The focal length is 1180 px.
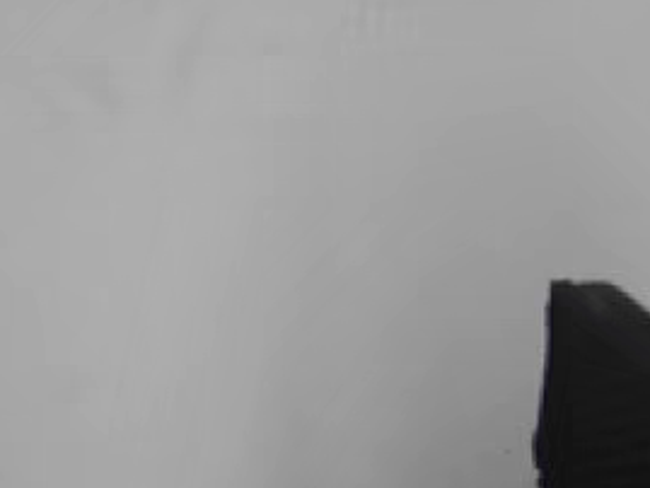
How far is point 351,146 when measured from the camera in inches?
16.36

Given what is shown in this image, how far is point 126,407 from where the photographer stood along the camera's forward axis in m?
0.37

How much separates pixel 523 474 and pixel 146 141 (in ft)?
0.56

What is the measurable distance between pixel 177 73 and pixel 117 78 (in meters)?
0.02

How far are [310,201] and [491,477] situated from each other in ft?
0.35

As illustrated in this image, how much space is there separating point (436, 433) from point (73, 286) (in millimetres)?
125

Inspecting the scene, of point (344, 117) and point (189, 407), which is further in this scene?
point (344, 117)

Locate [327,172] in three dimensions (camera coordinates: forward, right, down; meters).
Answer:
(0.410, 0.001, -0.025)

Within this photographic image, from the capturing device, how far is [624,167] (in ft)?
1.35

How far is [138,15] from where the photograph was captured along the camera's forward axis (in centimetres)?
44.6

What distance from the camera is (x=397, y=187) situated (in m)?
0.41

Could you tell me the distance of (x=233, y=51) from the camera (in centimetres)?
43.7

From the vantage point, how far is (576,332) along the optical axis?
4.34 inches

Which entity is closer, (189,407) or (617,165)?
(189,407)

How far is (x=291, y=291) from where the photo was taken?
388 mm

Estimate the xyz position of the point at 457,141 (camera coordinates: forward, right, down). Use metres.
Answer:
(0.416, 0.047, -0.036)

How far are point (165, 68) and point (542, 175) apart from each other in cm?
14.2

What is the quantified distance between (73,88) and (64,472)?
5.67 inches

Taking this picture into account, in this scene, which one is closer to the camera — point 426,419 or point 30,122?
point 426,419

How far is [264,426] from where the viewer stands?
0.37 metres

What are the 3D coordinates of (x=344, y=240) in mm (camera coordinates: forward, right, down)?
(397, 6, -1)
